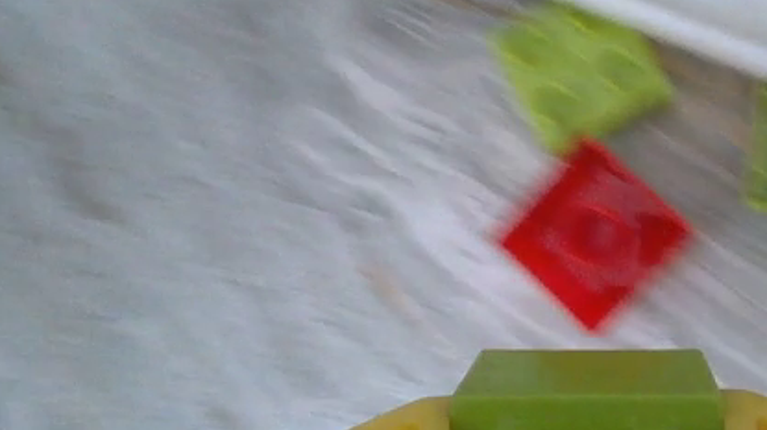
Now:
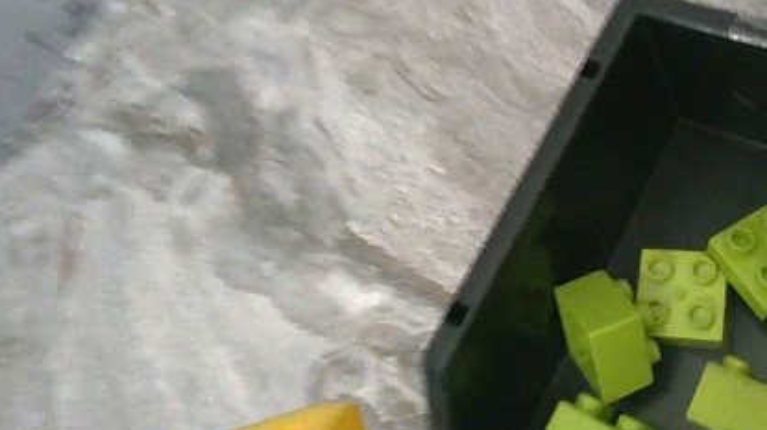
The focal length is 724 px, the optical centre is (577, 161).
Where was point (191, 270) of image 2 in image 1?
out of view
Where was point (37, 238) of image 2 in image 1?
out of view
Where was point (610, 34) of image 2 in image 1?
out of view
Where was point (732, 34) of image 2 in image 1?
out of view
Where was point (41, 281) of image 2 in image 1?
out of view
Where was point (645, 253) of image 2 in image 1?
out of view
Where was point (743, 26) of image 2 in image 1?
out of view
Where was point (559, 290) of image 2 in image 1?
out of view
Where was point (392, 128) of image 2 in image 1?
out of view
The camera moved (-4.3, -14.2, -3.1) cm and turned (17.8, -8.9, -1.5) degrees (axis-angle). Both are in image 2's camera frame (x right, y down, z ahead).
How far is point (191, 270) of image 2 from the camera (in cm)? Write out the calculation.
Match in image 1: out of view, so can't triangulate
Estimated depth ≈ 36.0 cm
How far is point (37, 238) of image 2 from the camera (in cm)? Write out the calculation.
Match in image 1: out of view, so can't triangulate
Estimated depth ≈ 40.4 cm
